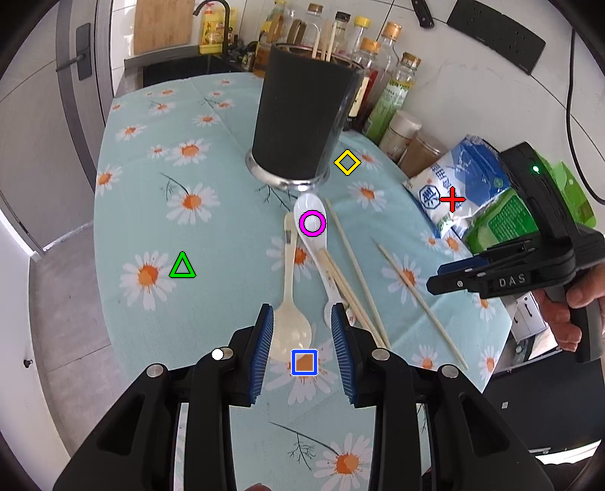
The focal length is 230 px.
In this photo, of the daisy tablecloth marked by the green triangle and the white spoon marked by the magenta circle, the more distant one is the white spoon.
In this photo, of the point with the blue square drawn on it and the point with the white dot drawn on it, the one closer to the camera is the point with the white dot drawn on it.
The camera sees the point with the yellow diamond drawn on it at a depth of 0.354 meters.
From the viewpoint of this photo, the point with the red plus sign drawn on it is 0.310 meters away.
